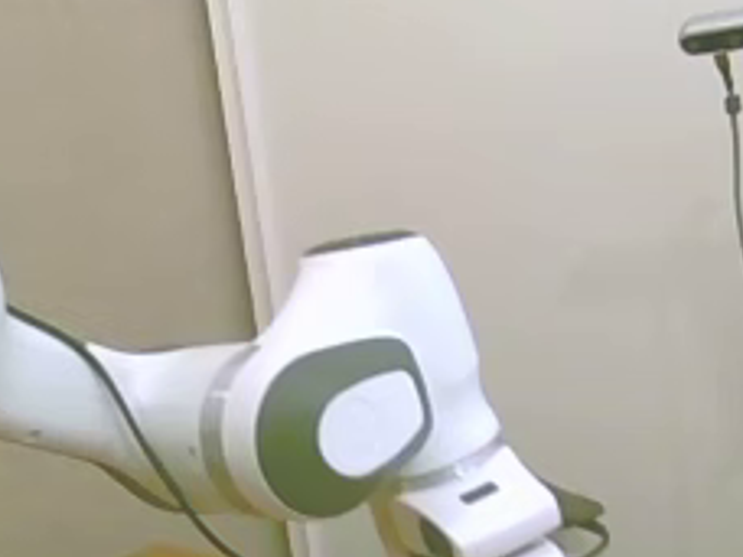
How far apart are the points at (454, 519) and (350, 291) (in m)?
0.134
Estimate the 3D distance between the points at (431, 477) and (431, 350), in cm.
7.1
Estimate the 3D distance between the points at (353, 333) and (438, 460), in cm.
9.2
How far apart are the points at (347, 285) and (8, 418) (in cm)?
18.7
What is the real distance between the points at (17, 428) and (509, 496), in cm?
26.2
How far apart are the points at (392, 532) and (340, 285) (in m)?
0.152
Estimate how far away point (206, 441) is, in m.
0.657
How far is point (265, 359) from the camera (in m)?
0.647
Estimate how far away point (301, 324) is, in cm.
66.0
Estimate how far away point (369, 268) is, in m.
0.674
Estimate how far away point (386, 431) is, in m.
0.647
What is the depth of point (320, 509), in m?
0.640
